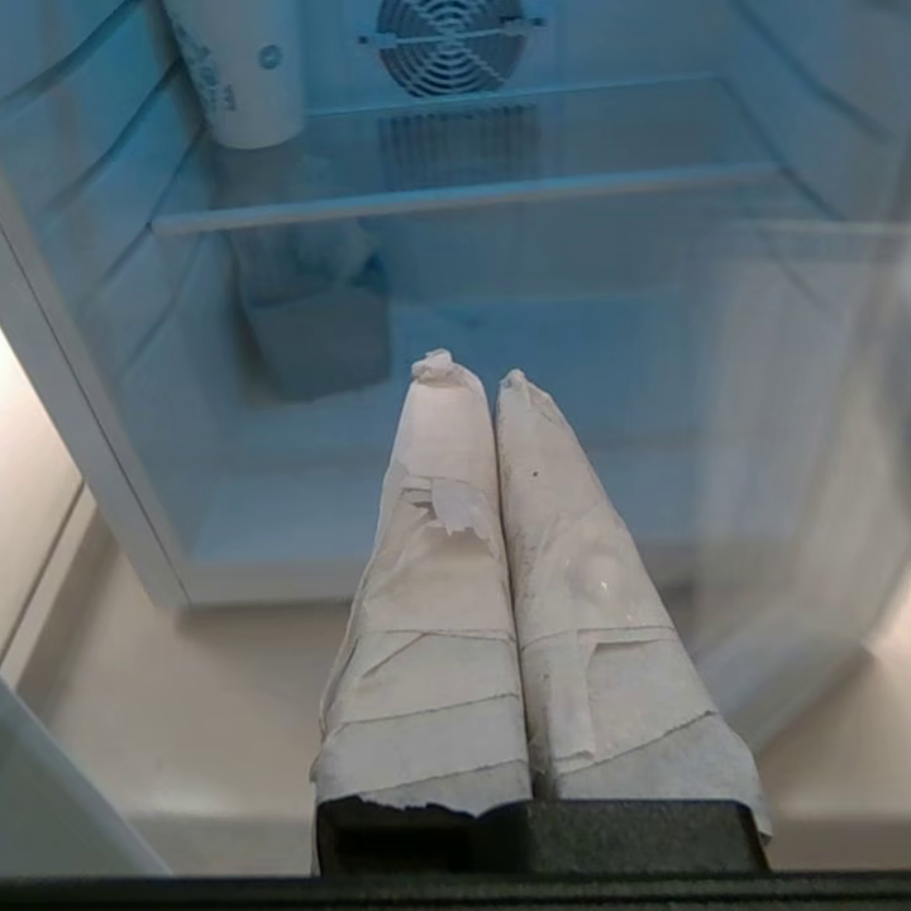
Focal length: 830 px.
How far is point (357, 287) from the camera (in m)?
0.478
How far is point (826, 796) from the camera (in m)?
0.368
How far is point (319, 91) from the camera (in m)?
0.477
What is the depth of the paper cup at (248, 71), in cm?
41.9
